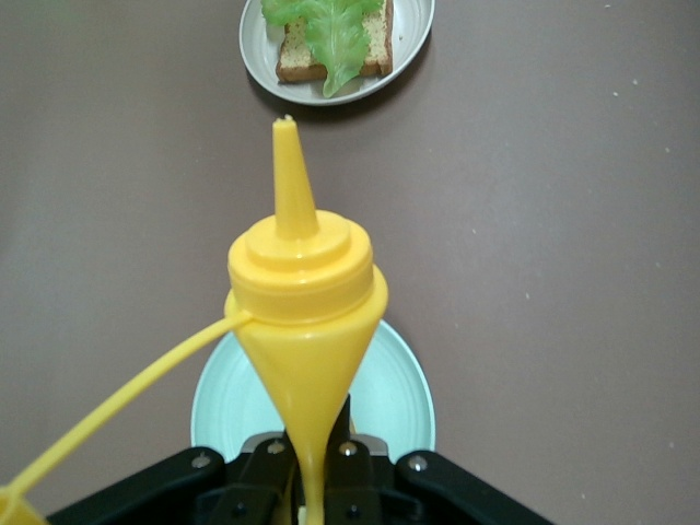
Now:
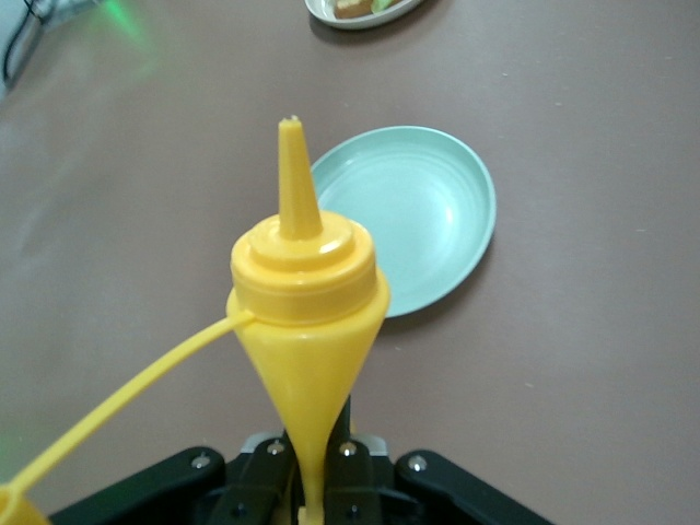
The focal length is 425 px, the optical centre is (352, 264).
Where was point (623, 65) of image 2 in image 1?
[607, 258]
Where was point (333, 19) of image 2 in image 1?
[275, 83]
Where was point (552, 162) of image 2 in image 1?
[506, 378]
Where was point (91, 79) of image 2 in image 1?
out of view
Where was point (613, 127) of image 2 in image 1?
[579, 347]
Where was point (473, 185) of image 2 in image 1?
[414, 398]
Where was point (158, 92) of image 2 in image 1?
[44, 119]
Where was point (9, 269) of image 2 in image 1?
out of view
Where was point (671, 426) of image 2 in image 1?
out of view
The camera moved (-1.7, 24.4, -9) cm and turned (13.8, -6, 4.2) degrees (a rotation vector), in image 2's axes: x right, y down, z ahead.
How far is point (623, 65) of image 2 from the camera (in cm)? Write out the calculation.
In image 1: (607, 258)
Lens distortion: small
Without the rotation = (607, 258) rotated by (-13.8, 6, -4.2) degrees = (681, 343)
Parallax in y = 343 - 65 = 278 px
Pixels from centre = 343 - 264 = 79 px
Depth = (focal length * move down - pixels from centre * move ahead) / parallax = (425 * 24.4 - 79 * (-9)) / 278 = (10370 - (-711)) / 278 = 11081 / 278 = 39.9 cm
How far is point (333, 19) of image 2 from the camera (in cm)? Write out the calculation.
In image 1: (275, 83)
Lens distortion: small
Without the rotation = (275, 83) rotated by (-13.8, 6, -4.2) degrees = (316, 200)
Parallax in y = 200 - 19 = 181 px
Pixels from centre = 200 - 264 = -64 px
Depth = (focal length * move down - pixels from centre * move ahead) / parallax = (425 * 24.4 - (-64) * (-9)) / 181 = (10370 - 576) / 181 = 9794 / 181 = 54.1 cm
